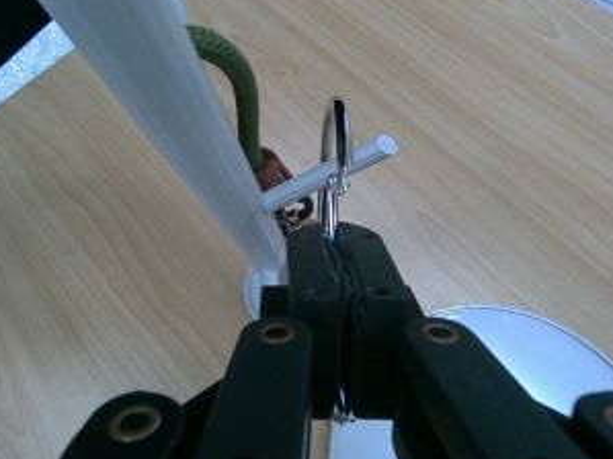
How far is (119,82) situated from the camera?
86 millimetres

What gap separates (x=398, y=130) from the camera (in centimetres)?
32.0

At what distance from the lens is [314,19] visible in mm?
366

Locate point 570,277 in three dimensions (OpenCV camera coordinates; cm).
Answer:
(15.8, 2.9, 26.9)

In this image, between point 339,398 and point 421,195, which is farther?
point 421,195

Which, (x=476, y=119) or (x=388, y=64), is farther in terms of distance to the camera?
(x=388, y=64)

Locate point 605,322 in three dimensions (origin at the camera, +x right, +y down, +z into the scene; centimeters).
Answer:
(17.1, 5.4, 25.8)

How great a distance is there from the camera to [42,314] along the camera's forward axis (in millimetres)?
307

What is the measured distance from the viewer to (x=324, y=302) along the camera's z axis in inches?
3.16

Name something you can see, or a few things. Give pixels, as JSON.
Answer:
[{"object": "green cord", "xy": [238, 87]}, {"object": "silver metal ring", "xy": [339, 140]}]

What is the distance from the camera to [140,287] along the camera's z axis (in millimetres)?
304

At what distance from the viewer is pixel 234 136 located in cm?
12.4

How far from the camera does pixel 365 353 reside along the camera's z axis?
0.264 feet

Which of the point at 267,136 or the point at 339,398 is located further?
the point at 267,136

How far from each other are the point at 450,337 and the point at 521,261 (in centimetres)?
23.1

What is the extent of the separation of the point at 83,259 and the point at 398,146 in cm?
24.1

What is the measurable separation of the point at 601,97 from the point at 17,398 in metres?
0.443

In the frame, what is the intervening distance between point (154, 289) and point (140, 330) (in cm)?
2.9
